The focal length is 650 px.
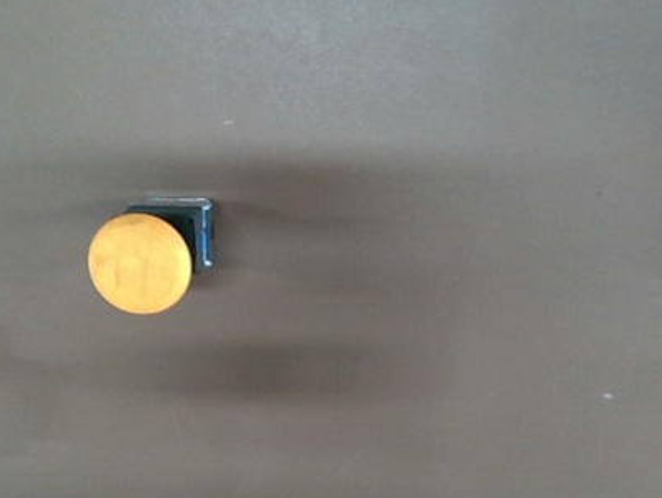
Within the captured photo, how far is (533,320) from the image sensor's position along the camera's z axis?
1.089 ft

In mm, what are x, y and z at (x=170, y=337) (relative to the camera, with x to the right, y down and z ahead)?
(-83, 46, 326)

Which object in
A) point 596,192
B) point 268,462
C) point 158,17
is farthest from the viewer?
point 268,462

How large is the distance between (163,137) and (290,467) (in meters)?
0.186

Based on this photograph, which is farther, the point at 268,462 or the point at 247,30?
the point at 268,462

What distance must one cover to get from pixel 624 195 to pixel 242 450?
232 mm

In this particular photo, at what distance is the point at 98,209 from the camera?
0.310 m

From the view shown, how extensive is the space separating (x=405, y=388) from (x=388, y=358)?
1.9 centimetres

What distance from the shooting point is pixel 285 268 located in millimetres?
321

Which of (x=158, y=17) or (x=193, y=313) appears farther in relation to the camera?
(x=193, y=313)

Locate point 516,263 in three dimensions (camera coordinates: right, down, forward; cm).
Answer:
(9.1, 0.8, 32.5)

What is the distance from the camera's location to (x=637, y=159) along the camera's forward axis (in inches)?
12.48

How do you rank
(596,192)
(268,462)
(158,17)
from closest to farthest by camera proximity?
(158,17)
(596,192)
(268,462)

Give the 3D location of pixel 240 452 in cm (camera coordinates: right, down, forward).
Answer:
(-5.0, 11.1, 34.2)

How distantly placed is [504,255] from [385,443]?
11.7 centimetres

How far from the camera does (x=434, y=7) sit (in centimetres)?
29.8

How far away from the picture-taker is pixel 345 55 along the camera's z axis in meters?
0.301

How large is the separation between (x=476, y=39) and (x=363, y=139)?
66 millimetres

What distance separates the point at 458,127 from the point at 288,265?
10.3cm

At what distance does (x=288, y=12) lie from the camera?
0.296 m

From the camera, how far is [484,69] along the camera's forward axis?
1.001ft

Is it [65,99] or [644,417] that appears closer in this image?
[65,99]

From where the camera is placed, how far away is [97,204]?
310 mm
